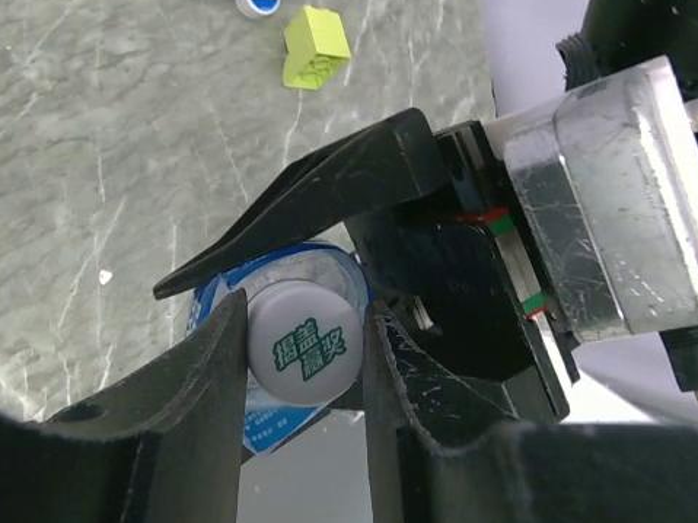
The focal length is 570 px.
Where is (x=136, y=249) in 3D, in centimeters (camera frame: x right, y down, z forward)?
(-14.5, -0.8, 38.4)

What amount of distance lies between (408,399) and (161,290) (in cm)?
14.0

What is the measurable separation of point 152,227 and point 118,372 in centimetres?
10.2

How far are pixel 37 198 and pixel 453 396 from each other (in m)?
0.329

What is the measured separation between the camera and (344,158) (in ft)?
0.501

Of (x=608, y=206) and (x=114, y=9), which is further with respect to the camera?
(x=114, y=9)

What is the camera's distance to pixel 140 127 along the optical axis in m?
0.371

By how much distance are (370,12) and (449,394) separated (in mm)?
450

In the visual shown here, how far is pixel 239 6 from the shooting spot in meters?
0.398

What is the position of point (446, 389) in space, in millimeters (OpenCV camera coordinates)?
(16, 21, 93)

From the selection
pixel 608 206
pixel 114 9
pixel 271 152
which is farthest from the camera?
pixel 271 152

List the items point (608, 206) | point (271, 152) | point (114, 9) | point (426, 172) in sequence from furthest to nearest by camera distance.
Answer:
point (271, 152) > point (114, 9) > point (426, 172) > point (608, 206)

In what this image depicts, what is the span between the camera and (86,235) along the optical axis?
36.1cm

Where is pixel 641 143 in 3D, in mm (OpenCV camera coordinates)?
(43, -17, 84)

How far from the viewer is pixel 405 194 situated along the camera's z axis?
143mm

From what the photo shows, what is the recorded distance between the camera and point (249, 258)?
0.593 feet

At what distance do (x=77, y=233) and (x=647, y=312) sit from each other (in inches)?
13.59

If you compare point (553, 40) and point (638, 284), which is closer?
point (638, 284)

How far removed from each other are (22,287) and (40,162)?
77mm

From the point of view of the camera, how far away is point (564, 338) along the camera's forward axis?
16.2 centimetres

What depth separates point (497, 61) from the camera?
593mm

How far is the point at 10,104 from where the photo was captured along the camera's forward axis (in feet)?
1.054

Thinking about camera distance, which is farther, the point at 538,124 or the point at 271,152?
the point at 271,152
